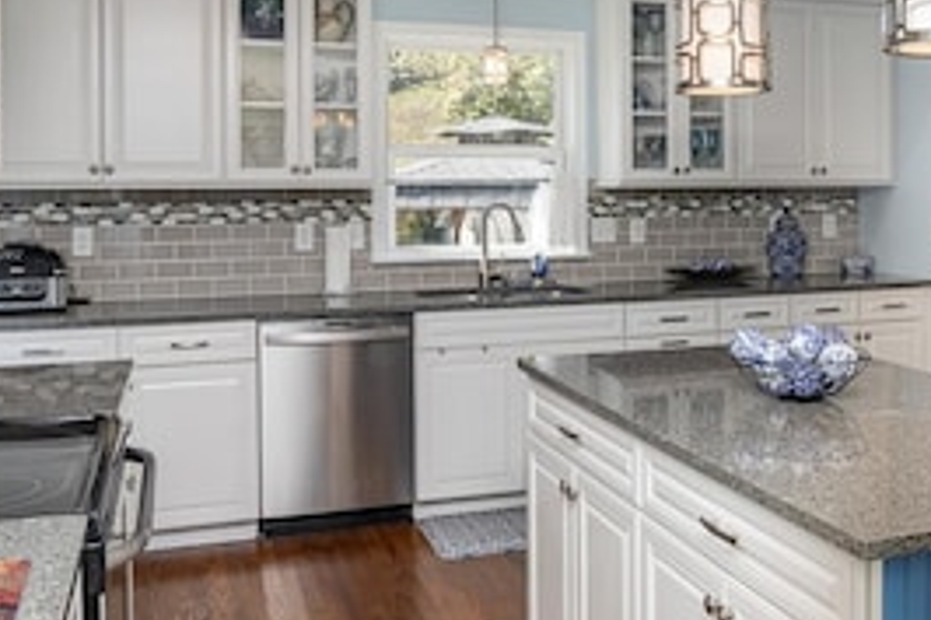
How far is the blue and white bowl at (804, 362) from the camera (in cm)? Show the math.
Opposite edges: (737, 364), (863, 356)
Physical span ≈ 27.6 cm
Apparent span = √((863 - 737)² + (364 - 356)²) = 126 px
Focal length ≈ 1090 px
Distance = focal length · physical span / apparent span = 1090 · 27.6 / 126 = 238.8 cm
